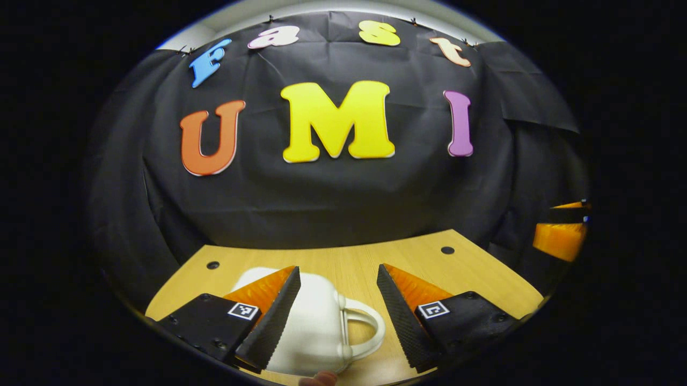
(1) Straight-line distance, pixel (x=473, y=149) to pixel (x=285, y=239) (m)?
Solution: around 0.842 m
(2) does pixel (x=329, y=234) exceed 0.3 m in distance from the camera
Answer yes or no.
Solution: yes
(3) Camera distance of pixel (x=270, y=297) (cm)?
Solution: around 8.5 cm
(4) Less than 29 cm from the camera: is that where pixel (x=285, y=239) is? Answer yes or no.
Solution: no
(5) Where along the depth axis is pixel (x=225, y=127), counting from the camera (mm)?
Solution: around 449 mm
